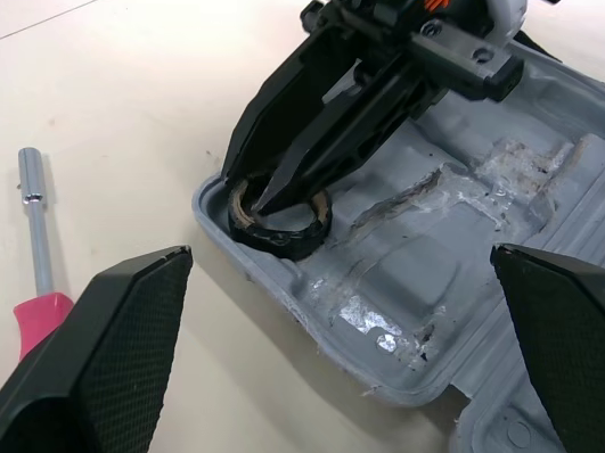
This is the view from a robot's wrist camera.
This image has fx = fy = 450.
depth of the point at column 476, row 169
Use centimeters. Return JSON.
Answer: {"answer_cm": 22.4}
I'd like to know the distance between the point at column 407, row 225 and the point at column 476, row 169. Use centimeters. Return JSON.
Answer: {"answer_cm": 5.3}
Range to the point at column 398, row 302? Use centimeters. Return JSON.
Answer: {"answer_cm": 18.7}
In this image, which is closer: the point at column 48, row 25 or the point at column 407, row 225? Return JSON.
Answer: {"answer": "point at column 407, row 225"}
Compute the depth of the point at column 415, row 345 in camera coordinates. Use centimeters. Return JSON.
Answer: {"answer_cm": 17.6}
